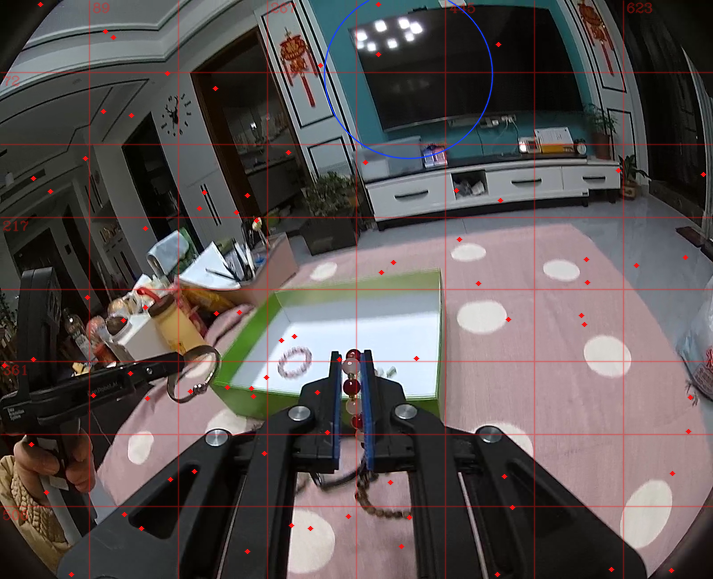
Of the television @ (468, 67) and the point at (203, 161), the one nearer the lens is the television @ (468, 67).
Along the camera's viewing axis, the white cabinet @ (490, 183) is 159 cm out.
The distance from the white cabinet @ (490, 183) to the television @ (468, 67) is 92 cm.
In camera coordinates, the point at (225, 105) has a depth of 305 cm.
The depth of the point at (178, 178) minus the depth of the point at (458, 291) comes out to 209 cm.
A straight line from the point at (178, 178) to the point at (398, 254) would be 310 cm long.
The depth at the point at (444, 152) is 167 cm.
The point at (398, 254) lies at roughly 60 cm from the camera.
